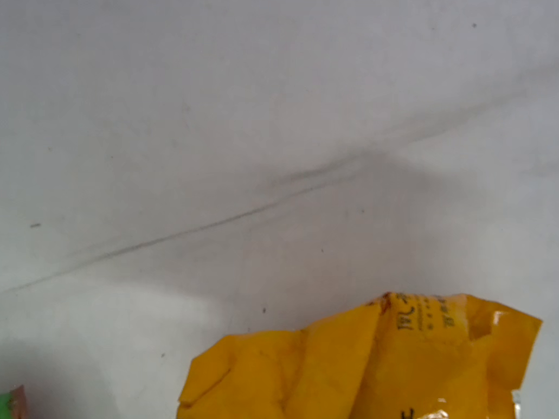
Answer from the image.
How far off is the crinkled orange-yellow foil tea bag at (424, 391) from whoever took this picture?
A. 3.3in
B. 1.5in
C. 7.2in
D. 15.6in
A. 3.3in
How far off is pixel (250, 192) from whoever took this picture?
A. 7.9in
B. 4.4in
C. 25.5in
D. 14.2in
B. 4.4in
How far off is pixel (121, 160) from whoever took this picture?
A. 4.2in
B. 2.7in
A. 4.2in
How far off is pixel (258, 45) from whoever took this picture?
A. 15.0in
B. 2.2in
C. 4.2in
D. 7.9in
C. 4.2in
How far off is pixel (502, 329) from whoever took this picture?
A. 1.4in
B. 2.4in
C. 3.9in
C. 3.9in
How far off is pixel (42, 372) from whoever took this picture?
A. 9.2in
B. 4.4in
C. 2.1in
B. 4.4in
